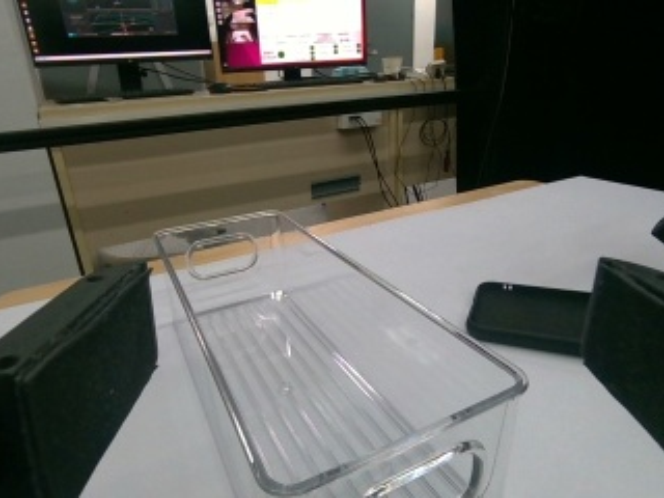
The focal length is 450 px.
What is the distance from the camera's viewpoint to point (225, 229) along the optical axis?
13.76 inches

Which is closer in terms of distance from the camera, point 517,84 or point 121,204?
point 121,204

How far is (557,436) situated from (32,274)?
1.438 metres

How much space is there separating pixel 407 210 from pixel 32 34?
149.4 centimetres

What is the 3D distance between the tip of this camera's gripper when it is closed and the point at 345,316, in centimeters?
16.9

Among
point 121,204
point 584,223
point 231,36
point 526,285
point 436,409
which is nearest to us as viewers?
point 436,409

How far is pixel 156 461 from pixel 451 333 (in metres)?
0.160

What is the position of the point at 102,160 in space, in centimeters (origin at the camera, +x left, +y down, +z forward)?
(68.0, -26.1, 131.0)

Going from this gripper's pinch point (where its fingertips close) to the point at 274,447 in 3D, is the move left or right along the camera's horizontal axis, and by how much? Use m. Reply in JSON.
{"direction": "left", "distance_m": 0.036}

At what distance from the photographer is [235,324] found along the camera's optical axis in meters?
0.338

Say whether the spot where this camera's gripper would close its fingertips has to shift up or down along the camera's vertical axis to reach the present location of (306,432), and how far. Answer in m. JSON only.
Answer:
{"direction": "down", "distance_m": 0.089}

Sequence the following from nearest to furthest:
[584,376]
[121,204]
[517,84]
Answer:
[584,376] < [121,204] < [517,84]

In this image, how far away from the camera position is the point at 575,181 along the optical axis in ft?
2.271

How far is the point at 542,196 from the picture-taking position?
63.1 cm

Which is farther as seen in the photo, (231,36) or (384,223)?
(231,36)

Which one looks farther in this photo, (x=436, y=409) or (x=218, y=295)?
(x=218, y=295)

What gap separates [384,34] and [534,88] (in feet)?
7.562

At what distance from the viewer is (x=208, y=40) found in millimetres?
1704

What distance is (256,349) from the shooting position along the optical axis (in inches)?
12.05

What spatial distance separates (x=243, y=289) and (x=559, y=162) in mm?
1559

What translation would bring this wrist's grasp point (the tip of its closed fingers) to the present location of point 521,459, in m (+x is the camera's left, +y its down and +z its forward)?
(-0.083, 0.093, 0.101)

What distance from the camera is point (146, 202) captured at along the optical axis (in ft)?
4.629

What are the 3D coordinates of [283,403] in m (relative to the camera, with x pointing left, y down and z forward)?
(0.028, 0.088, 0.256)

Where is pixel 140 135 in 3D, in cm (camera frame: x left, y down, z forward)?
(45.6, -26.8, 105.1)

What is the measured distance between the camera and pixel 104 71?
6.082ft

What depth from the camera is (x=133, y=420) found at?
0.253 meters

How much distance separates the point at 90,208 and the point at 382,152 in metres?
1.068
